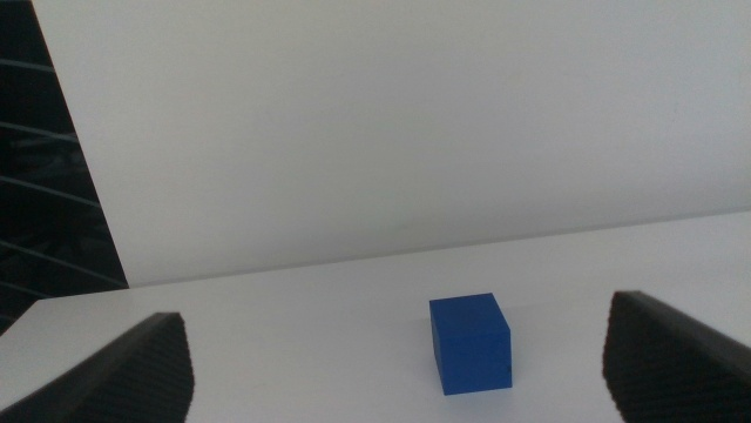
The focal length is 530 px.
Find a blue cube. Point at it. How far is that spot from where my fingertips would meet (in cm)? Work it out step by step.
Where the fingertips would meet: at (398, 341), depth ≈ 11.9 cm
Blue cube: at (471, 327), depth ≈ 37.4 cm
Ahead = object depth - fingertip depth = 37.4 - 11.9 = 25.5 cm
Right of the fingertips ≈ 5.9 cm
Down from the fingertips ≈ 5.1 cm
Straight-line distance = √(ahead² + right² + down²) = √(25.5² + 5.9² + 5.1²) = 26.7 cm
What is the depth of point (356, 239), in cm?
63.8
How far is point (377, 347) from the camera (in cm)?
45.4
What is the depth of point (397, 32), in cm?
55.0
